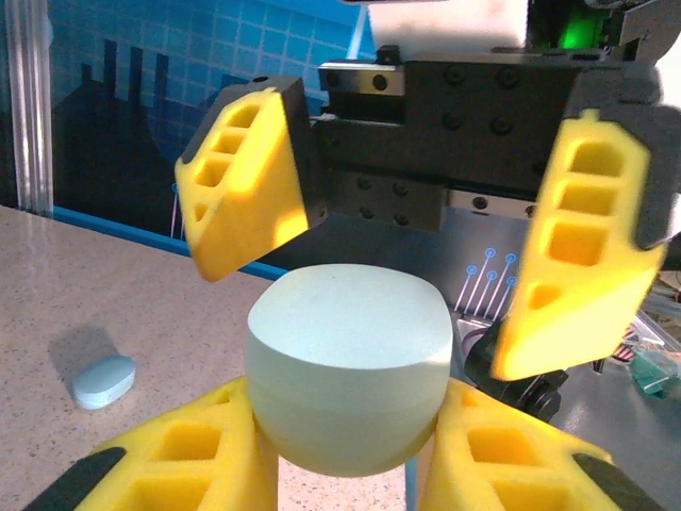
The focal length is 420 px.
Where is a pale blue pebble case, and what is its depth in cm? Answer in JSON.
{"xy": [104, 382], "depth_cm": 38.9}
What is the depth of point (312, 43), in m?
0.614
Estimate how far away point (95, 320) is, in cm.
49.8
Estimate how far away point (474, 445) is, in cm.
6.9
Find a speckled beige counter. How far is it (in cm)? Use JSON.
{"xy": [64, 309], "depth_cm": 50.4}
